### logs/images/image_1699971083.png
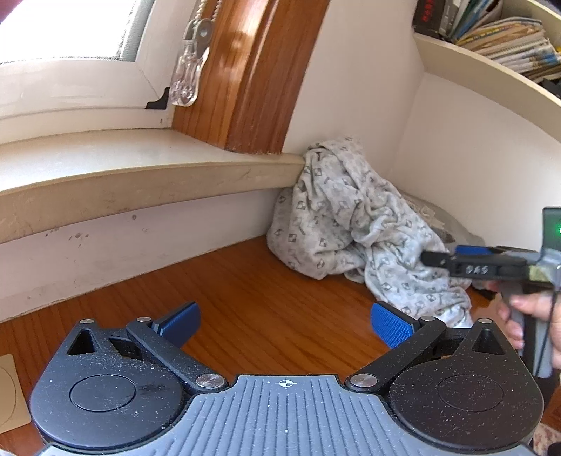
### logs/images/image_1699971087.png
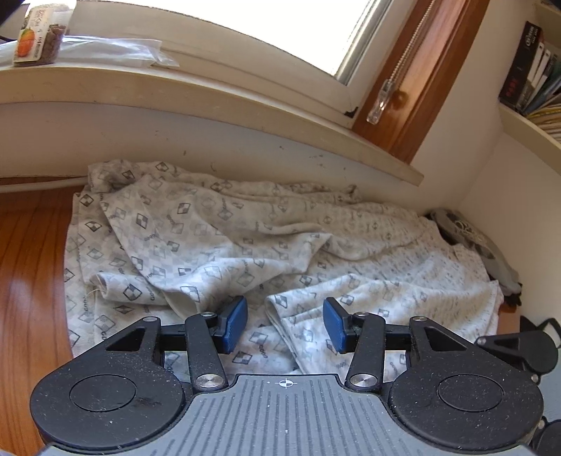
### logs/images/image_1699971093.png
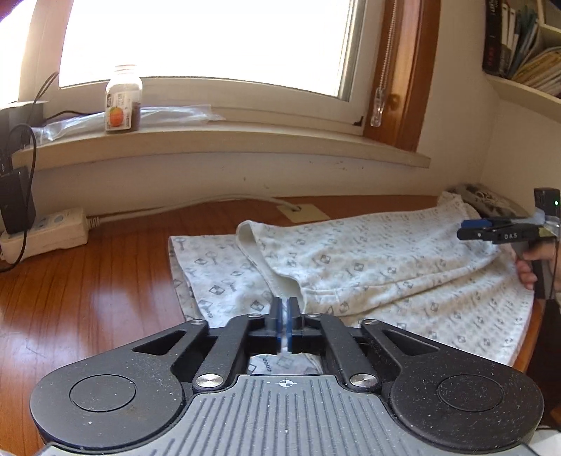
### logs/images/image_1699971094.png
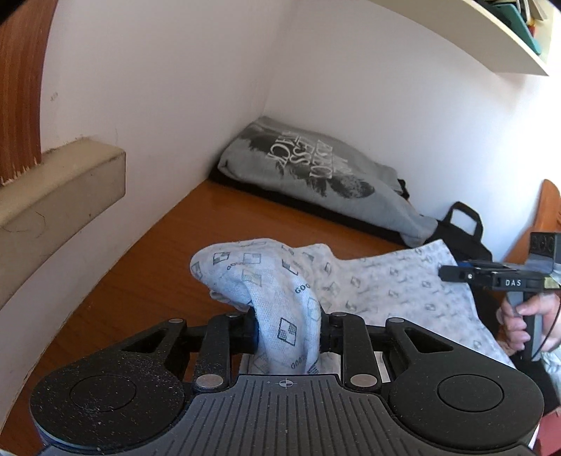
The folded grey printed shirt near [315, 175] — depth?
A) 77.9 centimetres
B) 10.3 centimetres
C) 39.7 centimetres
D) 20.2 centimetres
C

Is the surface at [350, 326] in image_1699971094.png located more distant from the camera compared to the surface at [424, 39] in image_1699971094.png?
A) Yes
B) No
B

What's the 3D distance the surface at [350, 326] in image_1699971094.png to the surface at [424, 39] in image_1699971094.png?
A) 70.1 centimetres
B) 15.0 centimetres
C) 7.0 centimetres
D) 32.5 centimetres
A

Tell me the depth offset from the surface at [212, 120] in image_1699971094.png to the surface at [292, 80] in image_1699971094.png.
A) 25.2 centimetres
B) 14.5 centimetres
A

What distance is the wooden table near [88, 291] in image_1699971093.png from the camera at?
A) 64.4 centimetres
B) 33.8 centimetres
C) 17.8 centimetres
C

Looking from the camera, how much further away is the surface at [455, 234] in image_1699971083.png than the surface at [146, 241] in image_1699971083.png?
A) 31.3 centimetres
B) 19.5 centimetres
A

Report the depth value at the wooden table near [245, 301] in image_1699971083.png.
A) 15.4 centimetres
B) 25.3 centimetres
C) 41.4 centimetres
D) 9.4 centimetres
B

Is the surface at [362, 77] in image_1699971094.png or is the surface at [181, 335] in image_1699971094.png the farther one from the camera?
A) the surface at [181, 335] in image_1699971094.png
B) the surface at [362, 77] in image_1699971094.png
B

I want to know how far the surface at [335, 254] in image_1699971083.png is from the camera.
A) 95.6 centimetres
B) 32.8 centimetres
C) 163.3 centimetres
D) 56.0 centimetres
B

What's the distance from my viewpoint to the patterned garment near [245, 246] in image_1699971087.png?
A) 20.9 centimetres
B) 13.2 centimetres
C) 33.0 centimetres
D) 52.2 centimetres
A

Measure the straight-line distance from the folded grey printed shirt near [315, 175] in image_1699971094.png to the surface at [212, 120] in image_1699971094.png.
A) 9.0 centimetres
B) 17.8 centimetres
B

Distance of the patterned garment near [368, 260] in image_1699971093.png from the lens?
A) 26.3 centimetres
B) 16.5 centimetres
A

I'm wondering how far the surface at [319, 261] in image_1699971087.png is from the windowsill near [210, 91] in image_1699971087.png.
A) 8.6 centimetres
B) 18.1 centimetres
B

